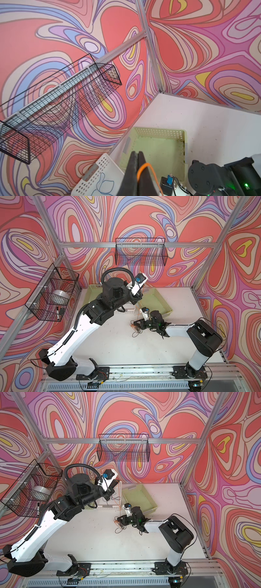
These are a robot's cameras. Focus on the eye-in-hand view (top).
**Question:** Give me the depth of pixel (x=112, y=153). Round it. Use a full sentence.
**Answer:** The estimated depth of pixel (x=112, y=153) from the camera is 0.68 m.

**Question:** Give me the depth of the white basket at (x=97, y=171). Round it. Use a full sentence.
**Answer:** The estimated depth of the white basket at (x=97, y=171) from the camera is 0.58 m.

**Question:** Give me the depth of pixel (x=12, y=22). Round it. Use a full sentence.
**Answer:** The estimated depth of pixel (x=12, y=22) from the camera is 0.38 m.

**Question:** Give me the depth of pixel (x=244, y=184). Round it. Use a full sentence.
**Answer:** The estimated depth of pixel (x=244, y=184) from the camera is 0.23 m.

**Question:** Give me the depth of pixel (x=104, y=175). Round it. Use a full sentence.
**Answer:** The estimated depth of pixel (x=104, y=175) from the camera is 0.59 m.

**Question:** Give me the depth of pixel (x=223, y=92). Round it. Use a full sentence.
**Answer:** The estimated depth of pixel (x=223, y=92) from the camera is 0.61 m.

